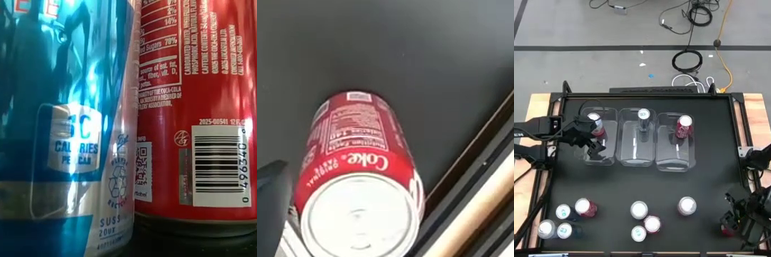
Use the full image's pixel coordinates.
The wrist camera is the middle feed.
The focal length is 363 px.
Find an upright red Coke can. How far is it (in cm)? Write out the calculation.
Location: (352, 181)
Endpoints: (301, 168), (423, 199)
Size in pixels = √((423 − 301)² + (199 − 168)²) = 126 px
True size ≈ 6.2 cm
Distance = focal length × true size ÷ size in pixels = 363 × 6.2 ÷ 126 = 17.9 cm
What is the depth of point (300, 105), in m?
0.279
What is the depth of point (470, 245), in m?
0.332
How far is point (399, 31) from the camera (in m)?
0.264
